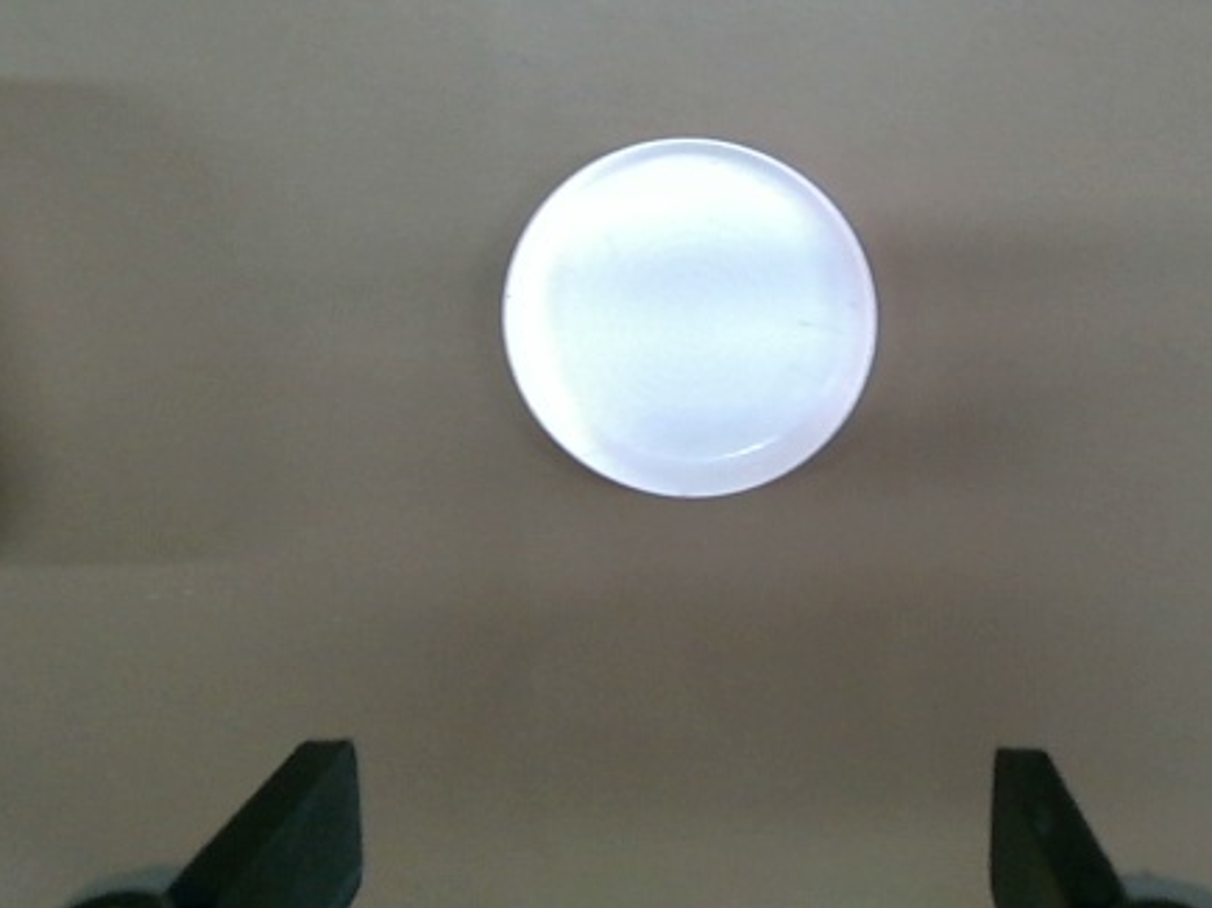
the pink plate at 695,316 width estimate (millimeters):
188
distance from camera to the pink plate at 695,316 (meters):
0.557
